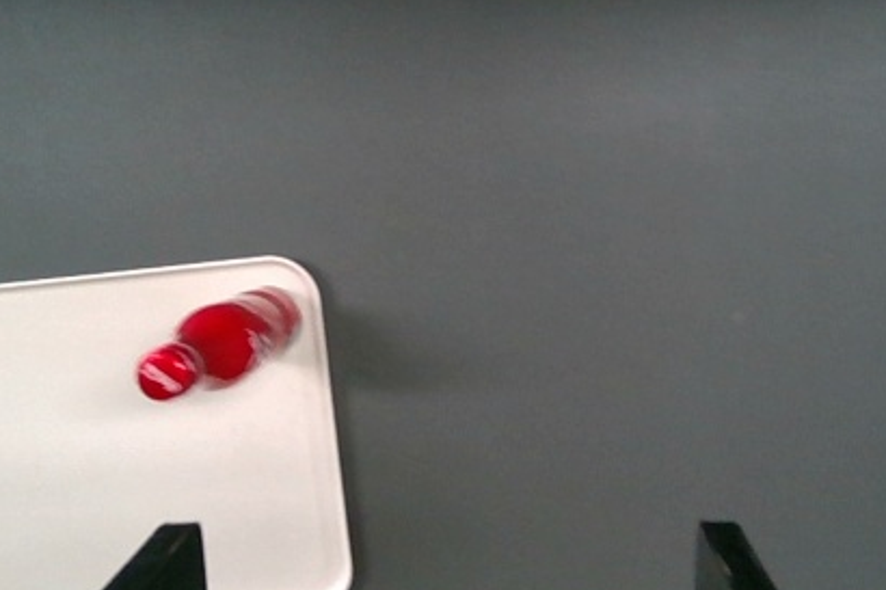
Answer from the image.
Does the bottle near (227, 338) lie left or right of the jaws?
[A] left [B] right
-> [A] left
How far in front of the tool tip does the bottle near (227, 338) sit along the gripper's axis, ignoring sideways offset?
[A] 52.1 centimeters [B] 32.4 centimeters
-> [B] 32.4 centimeters
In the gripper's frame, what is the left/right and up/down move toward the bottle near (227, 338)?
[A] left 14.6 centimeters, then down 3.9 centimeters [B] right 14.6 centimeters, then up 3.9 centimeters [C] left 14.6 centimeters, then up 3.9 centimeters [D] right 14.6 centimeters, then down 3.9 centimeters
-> [A] left 14.6 centimeters, then down 3.9 centimeters
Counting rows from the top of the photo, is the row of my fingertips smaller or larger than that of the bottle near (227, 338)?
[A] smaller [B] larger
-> [B] larger
